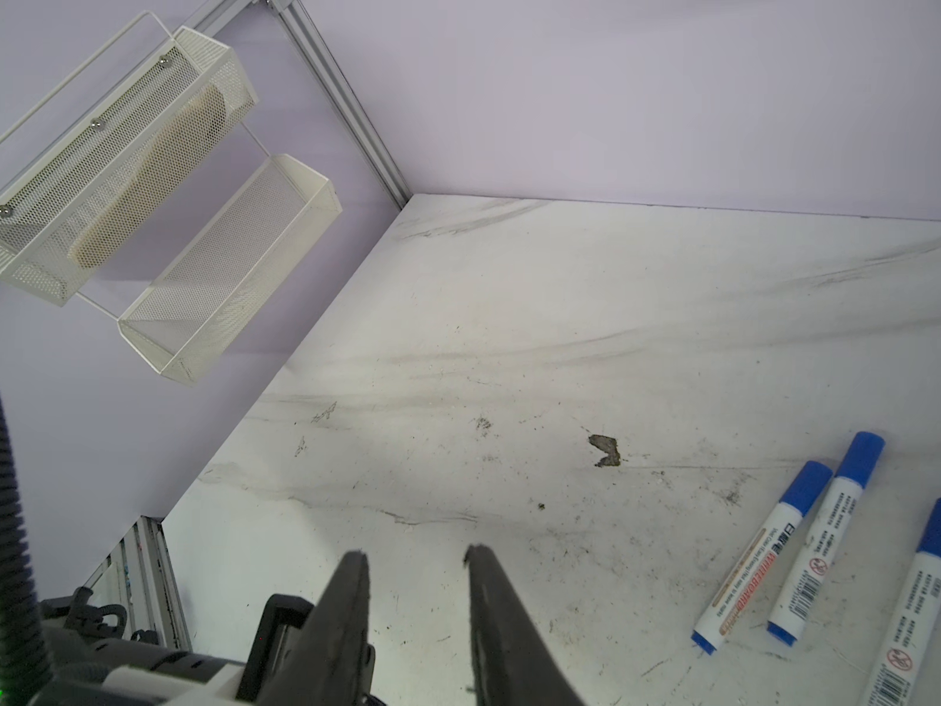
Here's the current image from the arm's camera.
Q1. how far is the blue pen cap seen at [809, 483] away from the gripper tips
A1. 31.3 centimeters.

Q2. You're trying to reach the smooth blue cap seen at [868, 445]. Move left or right?
A2. Right.

Q3. left or right for the small dark scrap seen at [597, 439]
A3. Right.

Q4. What distance along the pointing axis separates the jaws from the smooth blue cap seen at [868, 445]?
A4. 13.6 centimeters.

Q5. how much further does the gripper need to advance to be level with the small dark scrap seen at [597, 439]
A5. 21.7 centimeters.

